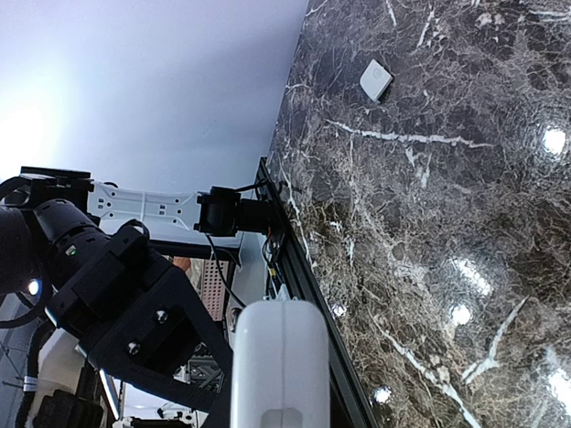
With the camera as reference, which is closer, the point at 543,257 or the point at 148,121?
the point at 543,257

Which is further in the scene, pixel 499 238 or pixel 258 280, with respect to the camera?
pixel 258 280

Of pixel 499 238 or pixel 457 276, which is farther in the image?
pixel 457 276

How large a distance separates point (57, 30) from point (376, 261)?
773 mm

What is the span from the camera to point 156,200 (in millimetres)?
484

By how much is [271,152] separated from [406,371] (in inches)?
21.84

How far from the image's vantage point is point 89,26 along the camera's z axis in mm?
506

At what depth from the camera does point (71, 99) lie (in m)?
0.57

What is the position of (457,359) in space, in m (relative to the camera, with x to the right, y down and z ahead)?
(0.117, 0.098, 0.175)

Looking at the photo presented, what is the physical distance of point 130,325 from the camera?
131 millimetres

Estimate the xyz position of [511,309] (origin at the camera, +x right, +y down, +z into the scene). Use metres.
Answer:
(0.132, 0.055, 0.145)

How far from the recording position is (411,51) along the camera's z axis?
25.2cm

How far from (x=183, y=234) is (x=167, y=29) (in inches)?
20.47

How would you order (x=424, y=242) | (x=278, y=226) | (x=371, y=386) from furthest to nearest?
1. (x=278, y=226)
2. (x=371, y=386)
3. (x=424, y=242)

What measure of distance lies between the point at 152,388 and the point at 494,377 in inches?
7.49

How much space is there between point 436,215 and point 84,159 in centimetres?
76.1

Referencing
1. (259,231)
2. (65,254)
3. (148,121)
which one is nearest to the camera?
(65,254)

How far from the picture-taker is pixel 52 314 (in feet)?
0.36

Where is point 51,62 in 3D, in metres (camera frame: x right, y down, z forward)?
(-0.531, -0.347, 0.519)

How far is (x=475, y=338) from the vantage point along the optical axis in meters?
0.17

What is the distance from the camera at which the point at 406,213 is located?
25.1 centimetres

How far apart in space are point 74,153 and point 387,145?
71.4cm

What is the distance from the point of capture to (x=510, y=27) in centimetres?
14.8
